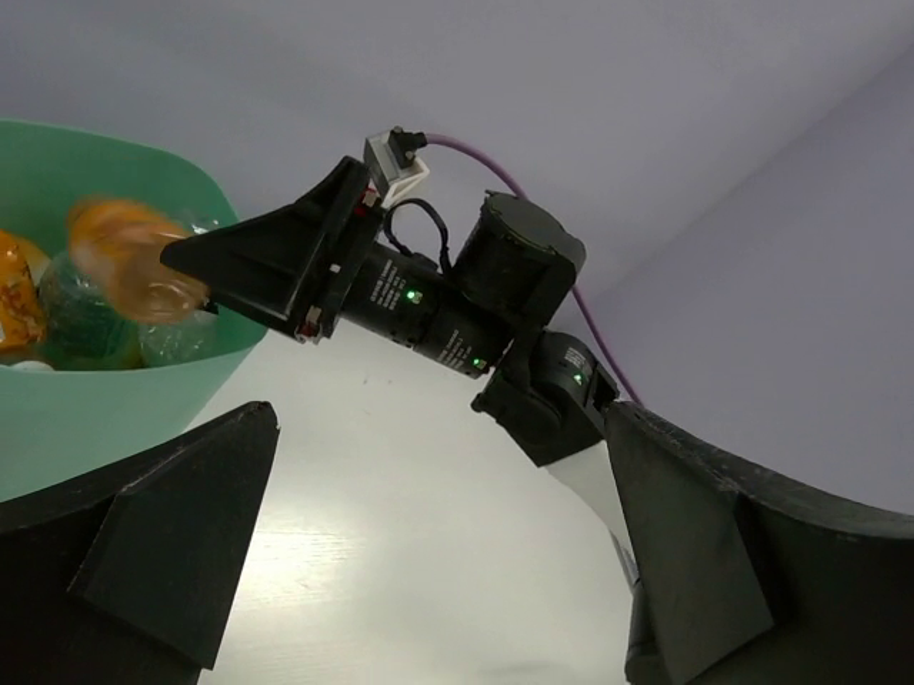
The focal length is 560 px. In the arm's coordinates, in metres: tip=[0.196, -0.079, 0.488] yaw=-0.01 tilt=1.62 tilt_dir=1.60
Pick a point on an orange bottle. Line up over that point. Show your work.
Orange bottle: pixel (23, 328)
Going straight down, the gripper lands: below the picture
Offset right in the picture ≈ -0.150 m
Offset up in the picture ≈ 0.178 m
Picture right, in the arm's axes = (cos(yaw), sin(yaw)) = (cos(-0.01), sin(-0.01)) = (1.000, -0.010)
Picture up, in the arm's axes = (-sin(yaw), cos(yaw)) = (0.010, 1.000)
Move = offset right × picture right + offset up × picture up = -0.150 × (1.000, -0.010) + 0.178 × (0.010, 1.000) = (-0.148, 0.179) m
Goal = tip + move = (0.196, -0.079) + (-0.148, 0.179) = (0.048, 0.100) m
Length of the move = √((-0.148)² + 0.179²) = 0.232 m
Lined up already (within 0.02 m)? 0.232 ≥ 0.02, so no
